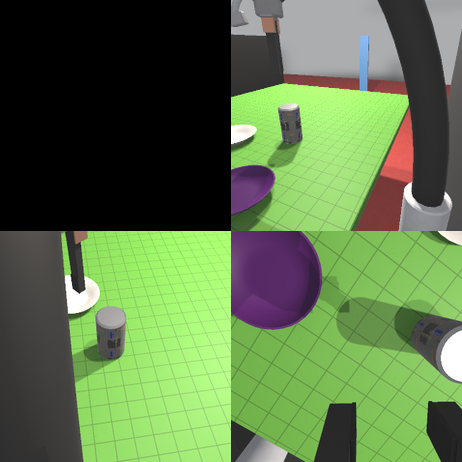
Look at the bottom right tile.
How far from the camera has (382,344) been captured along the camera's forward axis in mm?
348

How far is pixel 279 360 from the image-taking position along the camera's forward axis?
364mm

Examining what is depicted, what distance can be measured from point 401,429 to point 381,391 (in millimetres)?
82

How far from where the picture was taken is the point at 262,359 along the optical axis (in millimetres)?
365

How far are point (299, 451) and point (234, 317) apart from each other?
0.834ft

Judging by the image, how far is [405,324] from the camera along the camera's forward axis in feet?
1.113

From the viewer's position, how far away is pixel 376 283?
0.328 metres

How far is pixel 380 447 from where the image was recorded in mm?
390

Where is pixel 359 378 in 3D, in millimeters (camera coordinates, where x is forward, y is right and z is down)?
(363, 23, 53)

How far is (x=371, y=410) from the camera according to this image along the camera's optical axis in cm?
37.5

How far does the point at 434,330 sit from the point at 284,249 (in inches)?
9.36

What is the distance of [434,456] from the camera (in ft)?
1.274

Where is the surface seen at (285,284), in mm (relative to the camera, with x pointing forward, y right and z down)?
(333, -89, -93)

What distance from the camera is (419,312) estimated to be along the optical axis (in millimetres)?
334

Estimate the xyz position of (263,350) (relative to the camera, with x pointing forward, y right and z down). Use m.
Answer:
(0.362, -0.132, 0.007)
